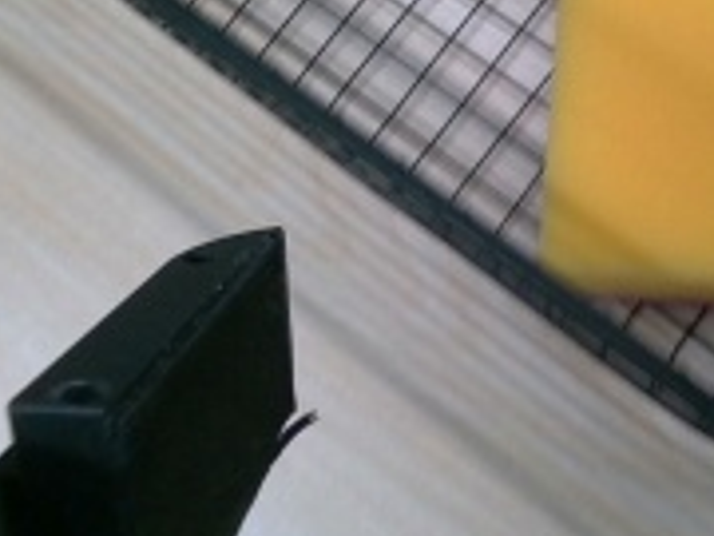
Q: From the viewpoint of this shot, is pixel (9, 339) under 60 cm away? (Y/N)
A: Y.
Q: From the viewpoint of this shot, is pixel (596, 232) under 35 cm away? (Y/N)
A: Y.
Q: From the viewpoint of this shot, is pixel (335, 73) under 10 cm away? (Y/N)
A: N.
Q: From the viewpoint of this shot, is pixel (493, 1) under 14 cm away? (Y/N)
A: N.
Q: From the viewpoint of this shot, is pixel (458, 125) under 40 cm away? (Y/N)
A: Y.
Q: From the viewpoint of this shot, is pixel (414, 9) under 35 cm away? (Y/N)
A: Y.
